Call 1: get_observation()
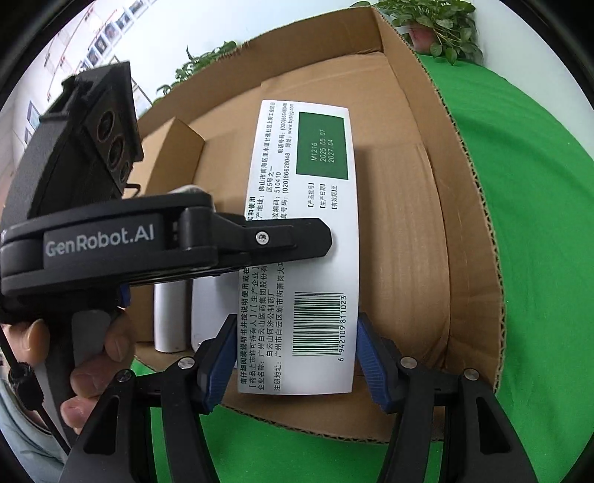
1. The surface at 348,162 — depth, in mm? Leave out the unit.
121
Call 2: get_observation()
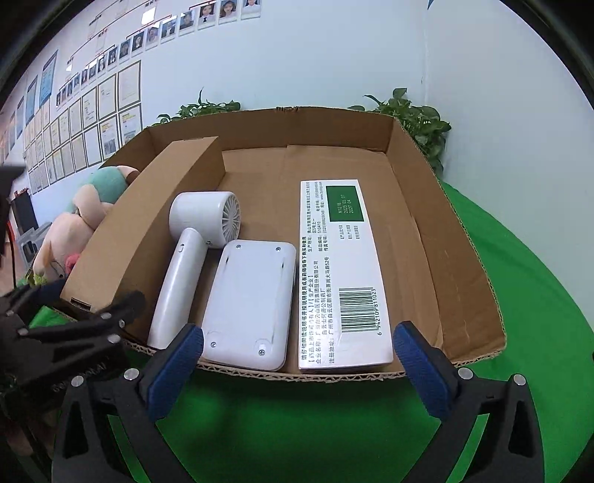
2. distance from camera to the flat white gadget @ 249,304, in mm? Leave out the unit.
147
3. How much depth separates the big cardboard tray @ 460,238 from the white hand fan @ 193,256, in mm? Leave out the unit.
33
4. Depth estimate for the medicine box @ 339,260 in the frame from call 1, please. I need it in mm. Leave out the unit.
114
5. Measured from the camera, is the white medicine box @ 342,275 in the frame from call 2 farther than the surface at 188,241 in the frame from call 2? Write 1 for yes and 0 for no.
0
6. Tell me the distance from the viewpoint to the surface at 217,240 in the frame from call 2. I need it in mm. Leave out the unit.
191
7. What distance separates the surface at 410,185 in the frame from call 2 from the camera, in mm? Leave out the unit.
237
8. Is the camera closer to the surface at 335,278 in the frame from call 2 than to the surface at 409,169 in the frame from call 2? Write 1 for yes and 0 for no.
1
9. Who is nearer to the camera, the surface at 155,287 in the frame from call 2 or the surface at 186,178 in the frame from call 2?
surface at 155,287 in the frame from call 2
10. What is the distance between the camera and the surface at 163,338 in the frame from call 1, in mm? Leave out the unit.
165
